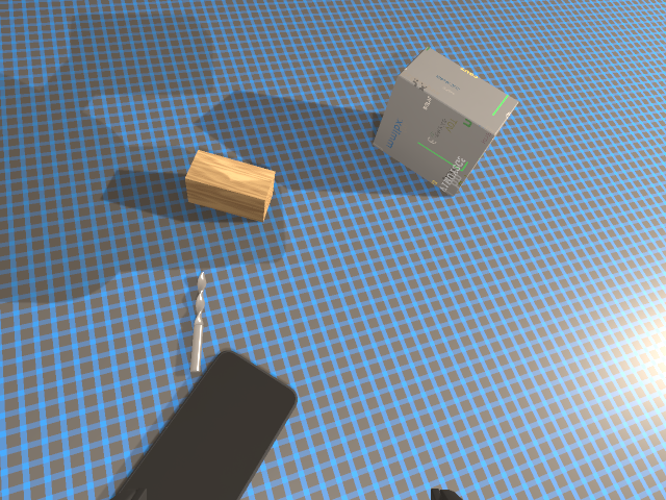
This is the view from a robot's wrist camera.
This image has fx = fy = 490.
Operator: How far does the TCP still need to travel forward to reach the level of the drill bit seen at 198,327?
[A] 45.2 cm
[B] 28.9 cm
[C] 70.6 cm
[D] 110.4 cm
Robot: B
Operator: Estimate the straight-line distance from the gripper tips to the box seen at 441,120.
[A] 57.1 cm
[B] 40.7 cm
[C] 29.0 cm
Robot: B
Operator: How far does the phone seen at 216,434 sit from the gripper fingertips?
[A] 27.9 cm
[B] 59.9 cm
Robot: A
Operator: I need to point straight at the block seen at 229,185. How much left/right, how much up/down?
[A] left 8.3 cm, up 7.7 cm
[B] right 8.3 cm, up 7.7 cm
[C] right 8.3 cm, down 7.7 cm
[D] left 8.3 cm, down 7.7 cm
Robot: A
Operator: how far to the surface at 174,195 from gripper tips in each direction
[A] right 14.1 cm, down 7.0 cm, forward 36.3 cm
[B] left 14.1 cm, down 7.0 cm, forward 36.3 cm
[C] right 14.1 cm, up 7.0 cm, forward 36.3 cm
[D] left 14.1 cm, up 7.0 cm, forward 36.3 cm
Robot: D
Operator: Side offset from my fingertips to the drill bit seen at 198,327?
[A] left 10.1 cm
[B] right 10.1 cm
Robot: A
